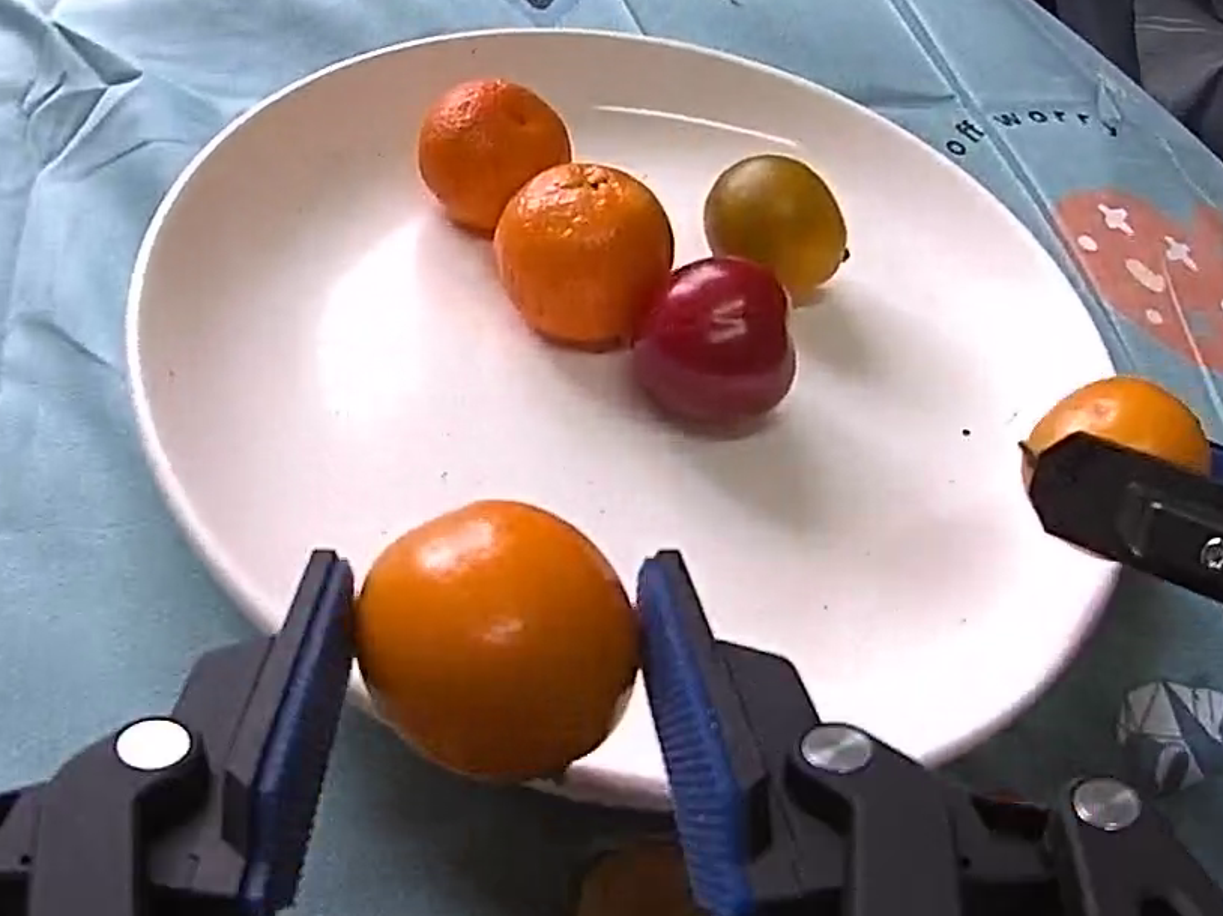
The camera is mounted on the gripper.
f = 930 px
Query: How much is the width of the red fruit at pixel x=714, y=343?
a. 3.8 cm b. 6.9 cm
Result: a
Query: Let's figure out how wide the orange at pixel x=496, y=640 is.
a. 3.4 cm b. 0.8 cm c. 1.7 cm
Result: a
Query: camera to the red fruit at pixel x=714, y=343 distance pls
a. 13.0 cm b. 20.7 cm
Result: b
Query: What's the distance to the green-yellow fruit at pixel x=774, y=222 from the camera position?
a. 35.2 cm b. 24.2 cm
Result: b
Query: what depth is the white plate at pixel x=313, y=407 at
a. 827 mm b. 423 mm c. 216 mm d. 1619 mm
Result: c
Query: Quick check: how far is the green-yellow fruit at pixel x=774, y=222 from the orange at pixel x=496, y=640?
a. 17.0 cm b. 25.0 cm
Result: a
